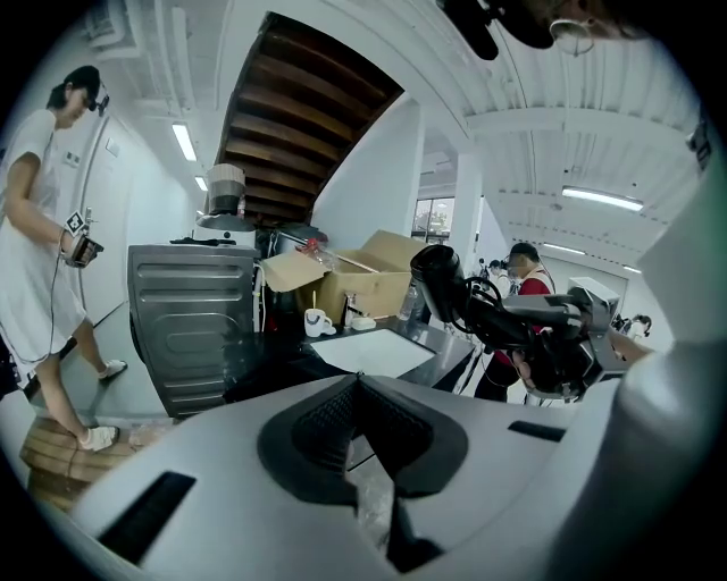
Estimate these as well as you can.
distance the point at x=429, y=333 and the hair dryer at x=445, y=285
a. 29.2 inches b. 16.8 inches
a.
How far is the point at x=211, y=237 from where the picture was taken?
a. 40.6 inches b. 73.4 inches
a.
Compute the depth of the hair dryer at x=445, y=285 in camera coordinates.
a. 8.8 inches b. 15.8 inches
a.
